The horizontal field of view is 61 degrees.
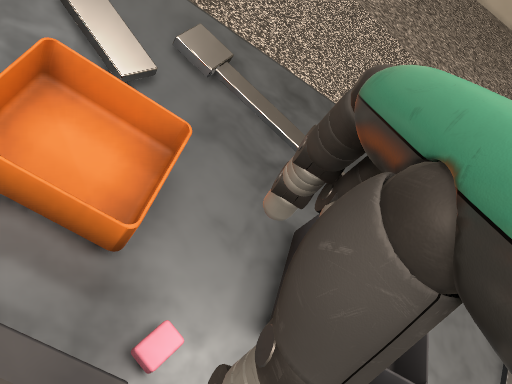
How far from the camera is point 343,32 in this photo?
99.75 inches

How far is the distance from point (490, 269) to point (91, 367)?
212mm

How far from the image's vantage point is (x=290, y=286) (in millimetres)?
113

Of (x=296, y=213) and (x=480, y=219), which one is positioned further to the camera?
(x=296, y=213)

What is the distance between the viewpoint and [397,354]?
0.106m

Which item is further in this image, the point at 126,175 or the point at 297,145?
the point at 297,145

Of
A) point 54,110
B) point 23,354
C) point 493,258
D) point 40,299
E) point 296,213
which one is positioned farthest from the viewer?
point 296,213

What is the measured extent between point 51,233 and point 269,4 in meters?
2.204

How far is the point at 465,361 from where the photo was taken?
486 millimetres

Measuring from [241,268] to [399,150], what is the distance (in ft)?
0.989

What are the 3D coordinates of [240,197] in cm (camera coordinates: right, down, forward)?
(-1.6, 0.6, 43.7)

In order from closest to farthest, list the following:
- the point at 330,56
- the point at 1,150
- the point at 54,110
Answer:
the point at 1,150 < the point at 54,110 < the point at 330,56

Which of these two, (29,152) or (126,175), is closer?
(29,152)

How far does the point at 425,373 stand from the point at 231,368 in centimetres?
29.8

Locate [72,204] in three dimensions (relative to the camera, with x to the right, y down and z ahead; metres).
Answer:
(-0.127, 0.009, 0.303)

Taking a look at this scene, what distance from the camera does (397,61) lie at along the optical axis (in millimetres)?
2704

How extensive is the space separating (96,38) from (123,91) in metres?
0.094

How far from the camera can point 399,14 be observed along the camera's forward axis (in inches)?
121.07

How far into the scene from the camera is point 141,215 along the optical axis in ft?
1.041

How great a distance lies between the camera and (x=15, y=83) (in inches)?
13.53

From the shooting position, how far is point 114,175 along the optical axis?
0.372 metres

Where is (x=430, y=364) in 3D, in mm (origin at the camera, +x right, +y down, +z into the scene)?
(183, 181, 458)

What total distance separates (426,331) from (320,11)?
266.3 centimetres
